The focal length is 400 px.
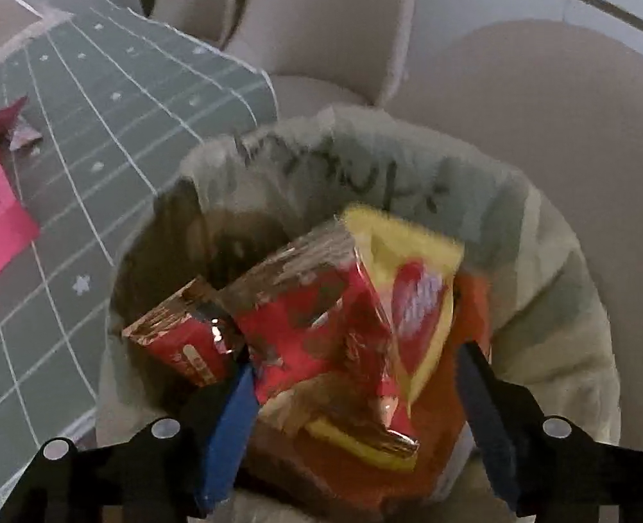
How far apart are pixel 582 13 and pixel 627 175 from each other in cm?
68.2

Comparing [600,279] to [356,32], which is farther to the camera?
[356,32]

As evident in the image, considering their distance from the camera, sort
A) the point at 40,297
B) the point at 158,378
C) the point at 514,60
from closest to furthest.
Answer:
1. the point at 158,378
2. the point at 514,60
3. the point at 40,297

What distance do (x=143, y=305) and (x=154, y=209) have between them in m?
0.04

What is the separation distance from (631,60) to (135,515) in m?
0.25

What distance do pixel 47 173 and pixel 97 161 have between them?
0.06 m

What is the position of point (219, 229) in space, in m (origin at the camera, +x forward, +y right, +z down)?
(0.195, -0.051, -0.016)

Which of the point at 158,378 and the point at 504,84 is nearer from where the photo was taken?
the point at 158,378

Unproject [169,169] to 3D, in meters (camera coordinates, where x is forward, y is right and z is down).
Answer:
(0.260, -0.108, -0.063)

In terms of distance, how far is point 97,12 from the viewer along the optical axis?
52.3cm

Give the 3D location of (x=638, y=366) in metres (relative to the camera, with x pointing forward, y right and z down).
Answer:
(0.135, 0.144, 0.050)

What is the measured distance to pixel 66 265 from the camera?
22.3cm

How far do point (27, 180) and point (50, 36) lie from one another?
462 mm

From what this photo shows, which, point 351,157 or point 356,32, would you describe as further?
point 356,32

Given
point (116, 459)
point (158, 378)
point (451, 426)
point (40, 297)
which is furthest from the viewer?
point (40, 297)

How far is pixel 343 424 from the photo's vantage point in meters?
0.14

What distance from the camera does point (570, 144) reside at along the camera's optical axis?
0.17m

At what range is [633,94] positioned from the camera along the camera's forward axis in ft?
0.44

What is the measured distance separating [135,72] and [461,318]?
38.9 centimetres

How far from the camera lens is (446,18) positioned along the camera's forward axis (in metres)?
0.76

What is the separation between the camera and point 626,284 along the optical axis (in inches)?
5.73

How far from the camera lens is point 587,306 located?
15.4 centimetres

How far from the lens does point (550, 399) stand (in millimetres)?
138
